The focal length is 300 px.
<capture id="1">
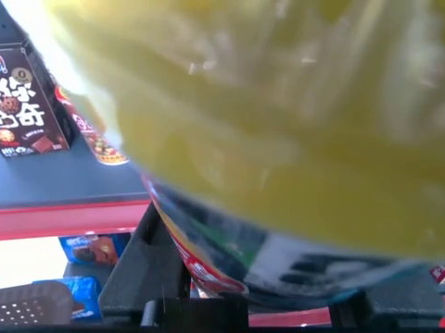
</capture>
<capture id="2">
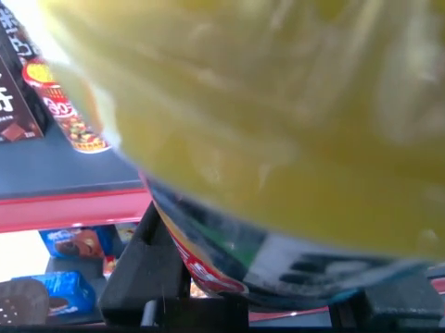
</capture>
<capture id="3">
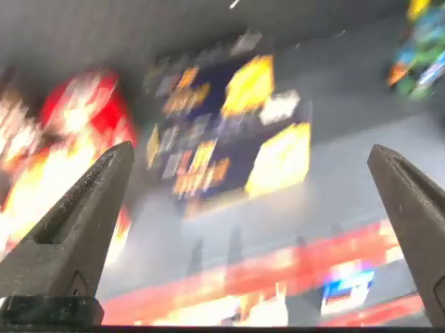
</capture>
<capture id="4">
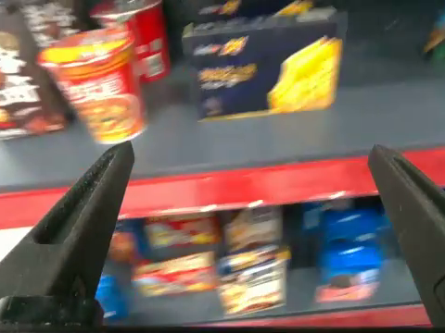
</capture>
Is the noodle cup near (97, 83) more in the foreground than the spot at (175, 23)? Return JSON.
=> {"result": true}
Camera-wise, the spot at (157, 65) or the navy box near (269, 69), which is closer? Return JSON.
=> {"result": "navy box near (269, 69)"}
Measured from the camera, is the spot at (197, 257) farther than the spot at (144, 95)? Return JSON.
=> {"result": true}
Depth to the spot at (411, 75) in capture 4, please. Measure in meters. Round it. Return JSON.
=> {"result_m": 0.40}
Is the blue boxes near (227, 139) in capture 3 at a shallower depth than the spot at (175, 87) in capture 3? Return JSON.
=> {"result": true}
